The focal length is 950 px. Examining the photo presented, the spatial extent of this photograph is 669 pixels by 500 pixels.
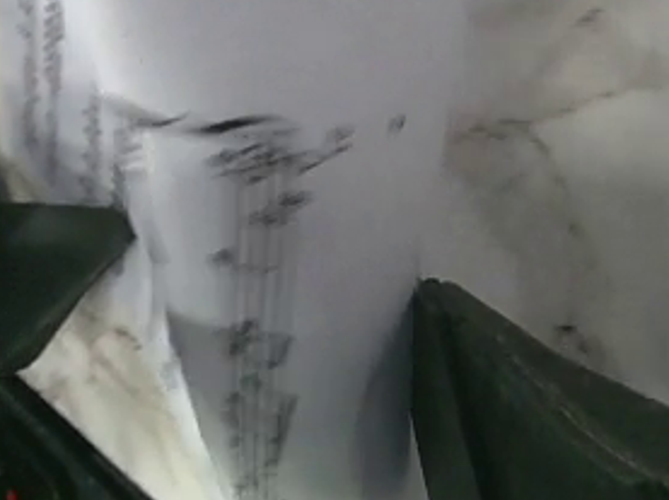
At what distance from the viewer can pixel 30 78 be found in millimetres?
334

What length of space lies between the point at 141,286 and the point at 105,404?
0.273ft

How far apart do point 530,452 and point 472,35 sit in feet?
0.274

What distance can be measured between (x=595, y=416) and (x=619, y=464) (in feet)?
0.042

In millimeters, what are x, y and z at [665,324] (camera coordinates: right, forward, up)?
(48, 146, -11)

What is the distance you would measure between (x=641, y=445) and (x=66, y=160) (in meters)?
0.273

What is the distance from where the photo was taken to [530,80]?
152 mm

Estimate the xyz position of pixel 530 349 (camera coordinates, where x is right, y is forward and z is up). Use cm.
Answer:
(2.2, 11.4, -1.1)

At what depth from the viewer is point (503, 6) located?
15.2cm

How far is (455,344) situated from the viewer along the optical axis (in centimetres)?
12.6

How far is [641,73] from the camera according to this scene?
0.136 m

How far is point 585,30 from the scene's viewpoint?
141 millimetres

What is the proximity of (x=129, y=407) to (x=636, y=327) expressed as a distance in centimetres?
23.3

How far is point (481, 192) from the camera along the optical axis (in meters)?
0.168

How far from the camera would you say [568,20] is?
0.143 metres

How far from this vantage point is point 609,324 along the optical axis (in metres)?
0.154

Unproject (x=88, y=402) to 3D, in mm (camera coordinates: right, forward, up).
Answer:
(-101, 384, -62)

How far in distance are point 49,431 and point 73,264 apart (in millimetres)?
170
